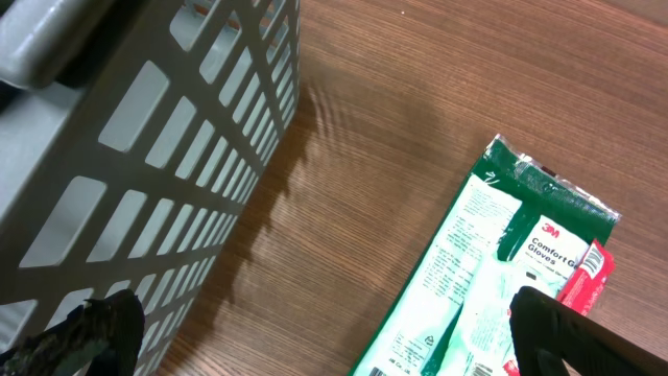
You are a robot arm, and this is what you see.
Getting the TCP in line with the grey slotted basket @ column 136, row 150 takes 6.8 centimeters to the left and 3.3 centimeters up.
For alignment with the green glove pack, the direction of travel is right.
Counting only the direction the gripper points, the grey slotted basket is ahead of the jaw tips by 3.9 centimeters.
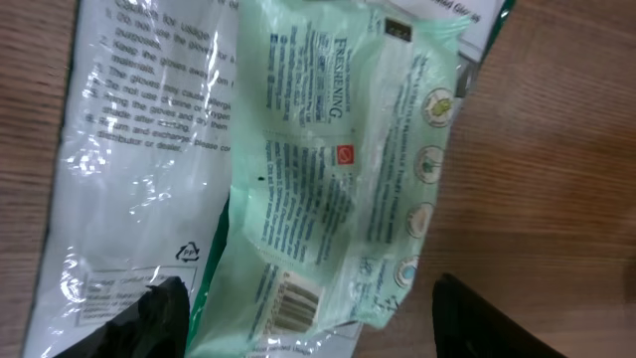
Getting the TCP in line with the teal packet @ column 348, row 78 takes 0.9 centimeters to the right and 5.8 centimeters up.
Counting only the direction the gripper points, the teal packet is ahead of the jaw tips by 2.0 centimeters.
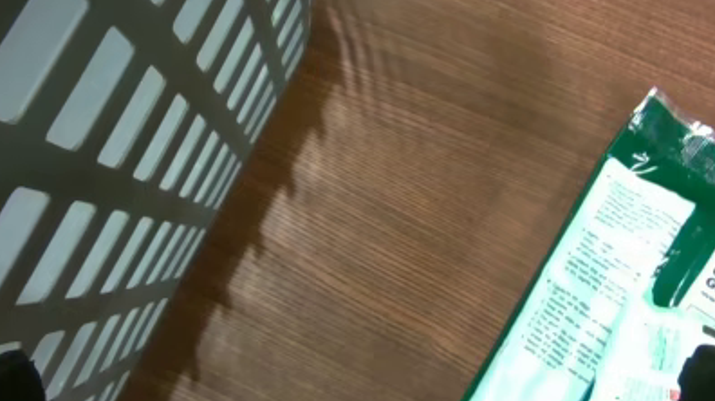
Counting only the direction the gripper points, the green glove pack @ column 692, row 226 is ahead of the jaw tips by 20.3 centimeters.
